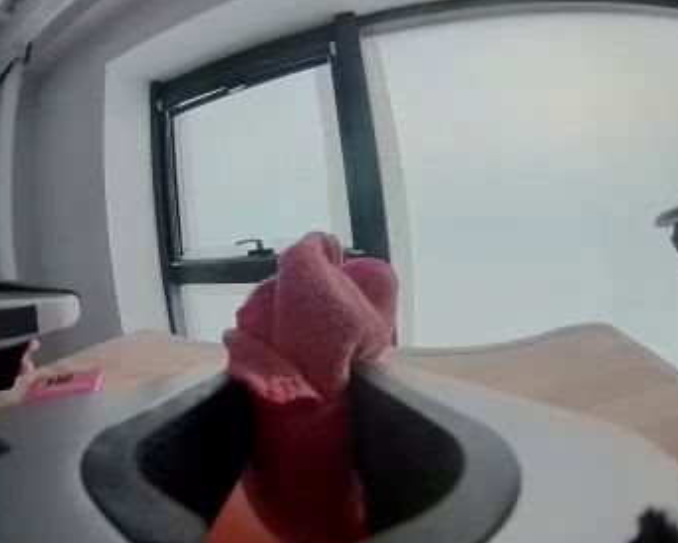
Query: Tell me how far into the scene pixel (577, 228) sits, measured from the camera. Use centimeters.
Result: 90.0 centimeters from the camera.
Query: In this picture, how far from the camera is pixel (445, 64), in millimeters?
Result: It's about 893 millimeters away.
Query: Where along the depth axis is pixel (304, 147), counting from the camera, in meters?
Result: Roughly 1.055 meters from the viewpoint.
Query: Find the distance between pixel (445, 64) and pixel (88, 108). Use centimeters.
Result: Around 144.2 centimeters.
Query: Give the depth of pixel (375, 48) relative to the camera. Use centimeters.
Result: That's 92.4 centimeters.
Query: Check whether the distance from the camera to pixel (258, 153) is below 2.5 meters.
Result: yes
